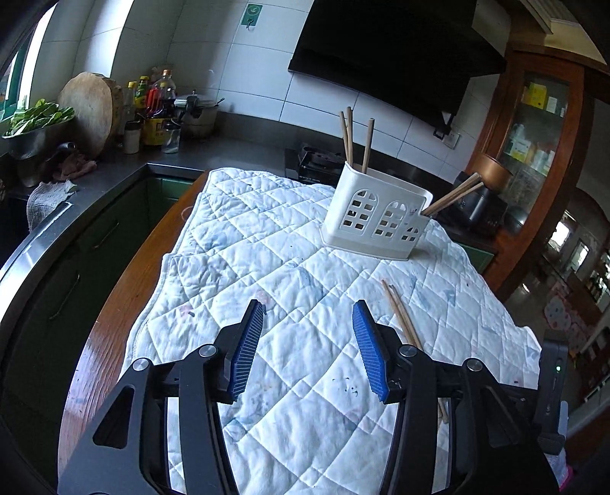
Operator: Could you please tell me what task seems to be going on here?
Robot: Putting chopsticks into a holder
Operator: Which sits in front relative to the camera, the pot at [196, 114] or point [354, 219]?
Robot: point [354, 219]
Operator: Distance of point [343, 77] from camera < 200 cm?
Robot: Yes
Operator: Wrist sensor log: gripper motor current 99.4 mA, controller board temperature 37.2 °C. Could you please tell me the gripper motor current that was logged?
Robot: The logged gripper motor current is 99.4 mA.
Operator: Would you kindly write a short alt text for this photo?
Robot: A two-fingered gripper faces a padded work surface in a kitchen with dark counters and a tiled wall.
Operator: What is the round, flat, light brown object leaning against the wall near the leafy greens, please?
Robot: It looks like a round wooden cutting board.
